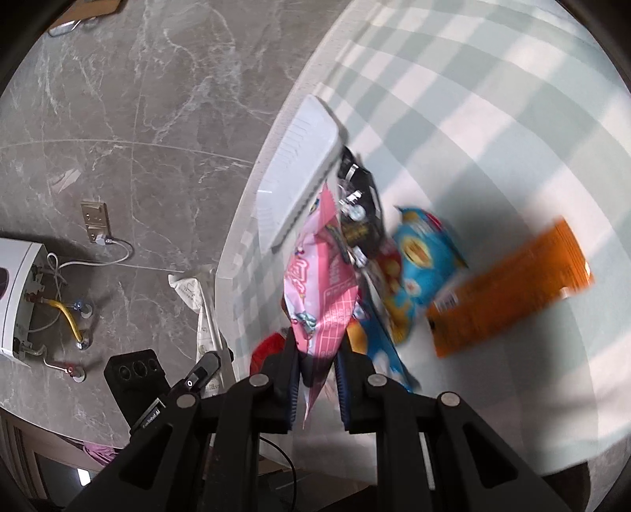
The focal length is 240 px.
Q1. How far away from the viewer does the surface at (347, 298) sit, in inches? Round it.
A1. 3 in, roughly.

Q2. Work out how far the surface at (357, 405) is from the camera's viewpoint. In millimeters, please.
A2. Estimated at 69 mm.

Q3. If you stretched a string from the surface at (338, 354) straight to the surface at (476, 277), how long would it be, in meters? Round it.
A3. My estimate is 0.11 m.

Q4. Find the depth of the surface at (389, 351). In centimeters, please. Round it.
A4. 19 cm, roughly.

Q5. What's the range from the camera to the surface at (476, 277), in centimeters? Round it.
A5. Depth: 14 cm.

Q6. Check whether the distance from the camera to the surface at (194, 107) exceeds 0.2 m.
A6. yes

